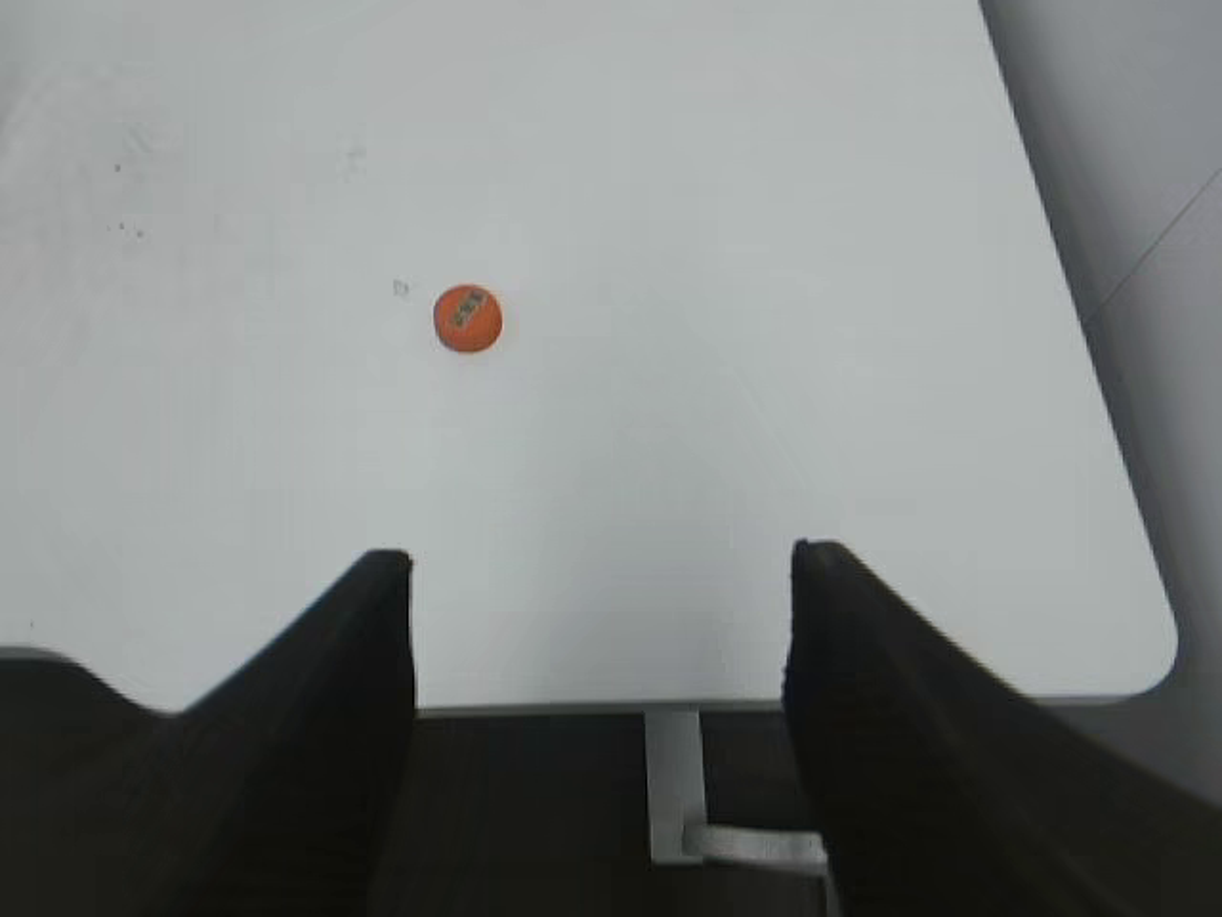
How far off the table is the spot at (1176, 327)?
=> 0.8in.
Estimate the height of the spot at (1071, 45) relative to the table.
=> 0.8in.
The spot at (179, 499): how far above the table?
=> 0.0in.
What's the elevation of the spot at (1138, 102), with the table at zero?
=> 1.8in.
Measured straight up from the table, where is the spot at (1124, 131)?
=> 1.2in.
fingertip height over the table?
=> 9.1in.
